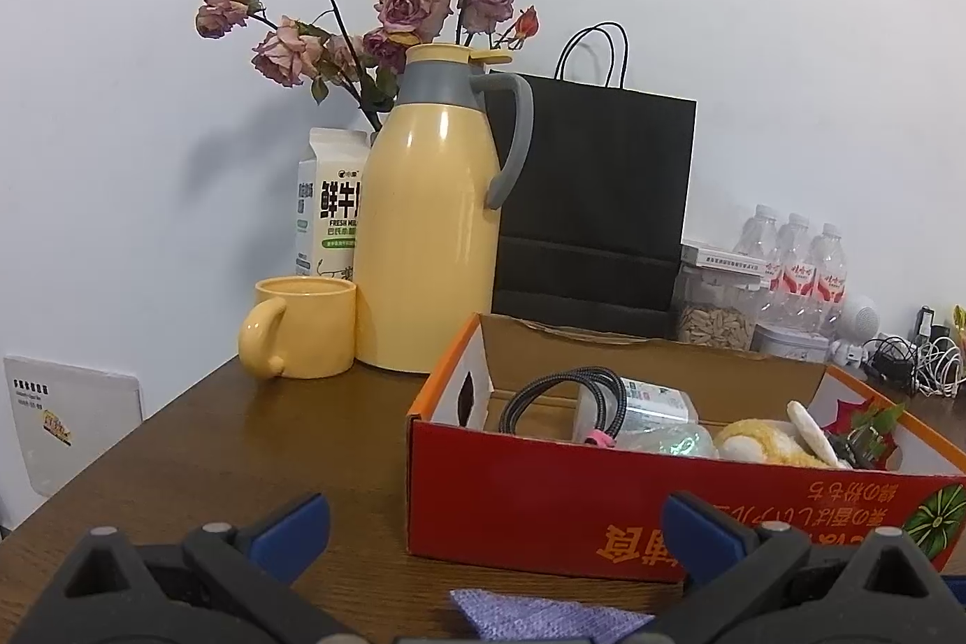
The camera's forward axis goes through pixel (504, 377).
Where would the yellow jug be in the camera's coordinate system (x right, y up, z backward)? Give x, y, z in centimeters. (-5.3, 15.9, -43.6)
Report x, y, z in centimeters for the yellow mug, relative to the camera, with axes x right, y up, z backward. (-16.8, 3.4, -42.4)
